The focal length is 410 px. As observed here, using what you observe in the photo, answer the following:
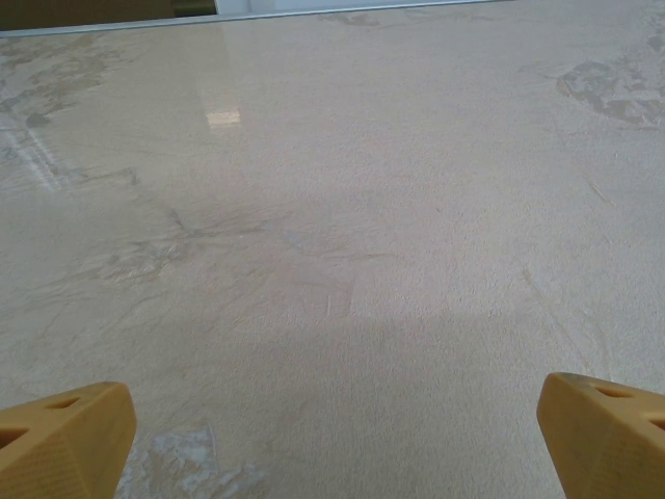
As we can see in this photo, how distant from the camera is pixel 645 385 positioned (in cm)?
15.3

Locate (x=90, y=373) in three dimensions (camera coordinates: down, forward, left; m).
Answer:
(0.052, 0.163, 0.097)

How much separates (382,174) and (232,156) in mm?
91

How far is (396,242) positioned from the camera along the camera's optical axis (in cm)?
19.9

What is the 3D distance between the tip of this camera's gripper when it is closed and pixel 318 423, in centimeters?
6.3

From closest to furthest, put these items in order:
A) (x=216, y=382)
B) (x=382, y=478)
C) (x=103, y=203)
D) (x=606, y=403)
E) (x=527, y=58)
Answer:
(x=606, y=403)
(x=382, y=478)
(x=216, y=382)
(x=103, y=203)
(x=527, y=58)

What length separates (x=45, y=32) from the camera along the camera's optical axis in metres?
0.360

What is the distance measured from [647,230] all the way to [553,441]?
163mm

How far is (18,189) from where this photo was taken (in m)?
0.233

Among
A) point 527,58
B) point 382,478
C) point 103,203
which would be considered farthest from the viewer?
point 527,58

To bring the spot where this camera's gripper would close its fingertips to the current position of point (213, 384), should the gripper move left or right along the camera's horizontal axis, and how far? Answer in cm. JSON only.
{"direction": "left", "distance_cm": 4.6}

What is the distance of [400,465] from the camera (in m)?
0.140

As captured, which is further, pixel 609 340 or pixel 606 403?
pixel 609 340

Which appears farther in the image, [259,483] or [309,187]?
[309,187]

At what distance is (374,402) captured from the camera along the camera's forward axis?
0.153 meters

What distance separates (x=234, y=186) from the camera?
0.747ft

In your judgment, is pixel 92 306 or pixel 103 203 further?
pixel 103 203

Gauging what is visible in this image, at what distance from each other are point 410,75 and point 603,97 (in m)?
0.129

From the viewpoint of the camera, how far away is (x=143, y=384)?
0.160m

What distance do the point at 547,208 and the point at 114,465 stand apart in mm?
213

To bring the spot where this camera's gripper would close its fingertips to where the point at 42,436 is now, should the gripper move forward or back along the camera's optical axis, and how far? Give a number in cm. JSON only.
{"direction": "back", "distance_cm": 2.6}

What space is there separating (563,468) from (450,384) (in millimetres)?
71

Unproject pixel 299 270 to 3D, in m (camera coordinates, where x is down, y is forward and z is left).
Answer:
(0.011, 0.191, 0.013)

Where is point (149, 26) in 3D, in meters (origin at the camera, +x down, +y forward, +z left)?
(-0.197, 0.359, 0.161)

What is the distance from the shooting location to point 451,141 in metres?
0.245

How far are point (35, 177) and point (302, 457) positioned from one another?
0.224 m

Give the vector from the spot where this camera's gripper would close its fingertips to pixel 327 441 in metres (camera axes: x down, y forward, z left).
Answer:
(0.036, 0.051, 0.001)
